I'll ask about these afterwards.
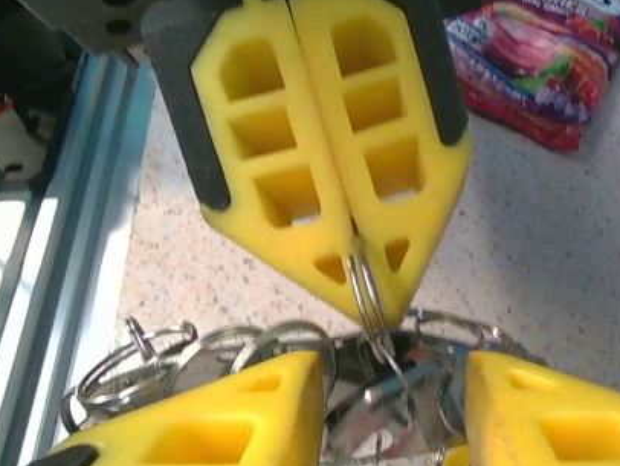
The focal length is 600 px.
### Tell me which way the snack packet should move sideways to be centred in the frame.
left

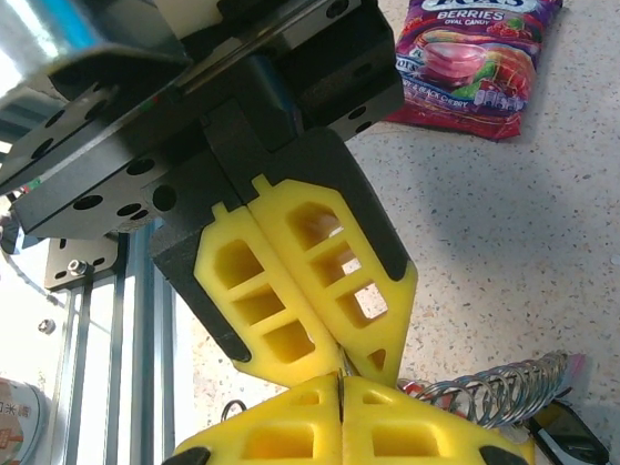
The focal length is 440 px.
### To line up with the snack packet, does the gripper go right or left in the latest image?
right

